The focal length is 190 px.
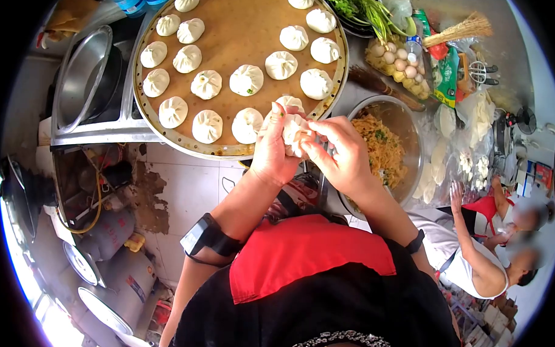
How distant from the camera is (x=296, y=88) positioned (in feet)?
1.270

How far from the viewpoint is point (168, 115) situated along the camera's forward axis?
0.318 m

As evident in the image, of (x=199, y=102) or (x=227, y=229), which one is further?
(x=199, y=102)

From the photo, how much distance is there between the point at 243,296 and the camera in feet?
0.521

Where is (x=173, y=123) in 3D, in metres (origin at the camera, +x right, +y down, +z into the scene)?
(-0.216, -0.104, 0.334)

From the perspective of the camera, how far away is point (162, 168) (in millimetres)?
1259

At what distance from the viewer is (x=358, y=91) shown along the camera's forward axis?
1.682ft

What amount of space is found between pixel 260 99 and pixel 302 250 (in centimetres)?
31.6

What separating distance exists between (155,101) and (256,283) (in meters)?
0.413

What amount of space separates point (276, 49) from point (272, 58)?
5.8cm

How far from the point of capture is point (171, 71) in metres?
0.328

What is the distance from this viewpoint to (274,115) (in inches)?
9.71

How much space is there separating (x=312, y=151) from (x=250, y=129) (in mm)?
153

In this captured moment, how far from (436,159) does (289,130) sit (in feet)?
2.712

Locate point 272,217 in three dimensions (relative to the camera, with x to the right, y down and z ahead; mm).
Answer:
(-11, 91, 377)

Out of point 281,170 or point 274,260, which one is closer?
point 274,260

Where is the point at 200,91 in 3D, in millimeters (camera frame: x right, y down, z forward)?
(-156, -165, 327)

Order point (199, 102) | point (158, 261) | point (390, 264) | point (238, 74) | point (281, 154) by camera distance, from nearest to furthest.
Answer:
point (390, 264), point (281, 154), point (238, 74), point (199, 102), point (158, 261)

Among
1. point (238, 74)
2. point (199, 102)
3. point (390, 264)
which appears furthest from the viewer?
point (199, 102)

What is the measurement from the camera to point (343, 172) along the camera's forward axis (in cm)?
23.6

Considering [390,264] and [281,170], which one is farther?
[281,170]

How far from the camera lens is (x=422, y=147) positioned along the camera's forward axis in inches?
18.80

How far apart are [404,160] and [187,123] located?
685 millimetres
